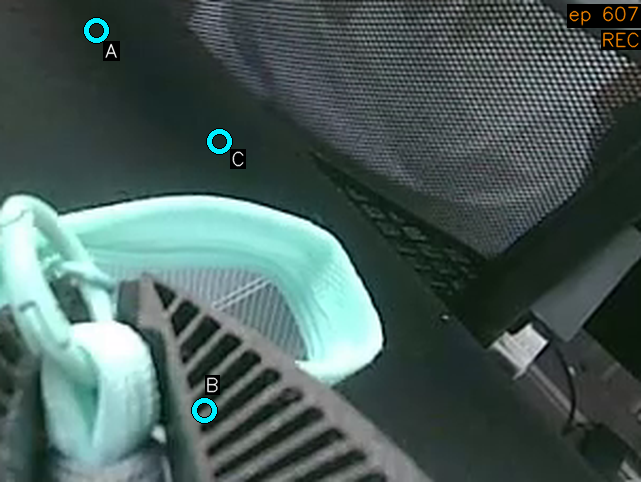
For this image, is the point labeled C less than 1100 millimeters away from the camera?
Yes
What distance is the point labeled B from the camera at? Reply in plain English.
The photo places the point labeled B at a depth of 105 millimeters.
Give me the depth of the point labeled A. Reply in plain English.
Seen from the camera, the point labeled A lies at a depth of 544 millimeters.
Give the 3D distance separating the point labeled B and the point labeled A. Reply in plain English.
In the real scene, the point labeled B and the point labeled A are separated by 476 millimeters, point to point.
